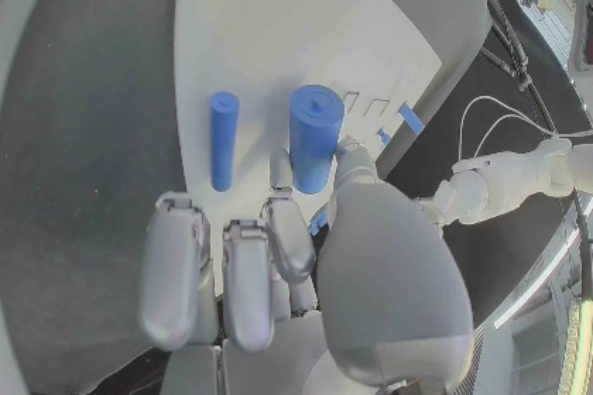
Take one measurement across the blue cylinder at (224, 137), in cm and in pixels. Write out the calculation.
Actual size ≈ 4.8 cm
Edges: (224, 92), (224, 191)
Size in the image = 191 - 92 = 99 px
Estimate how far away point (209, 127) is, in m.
0.090
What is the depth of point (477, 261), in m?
0.806
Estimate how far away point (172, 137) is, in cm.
8.0
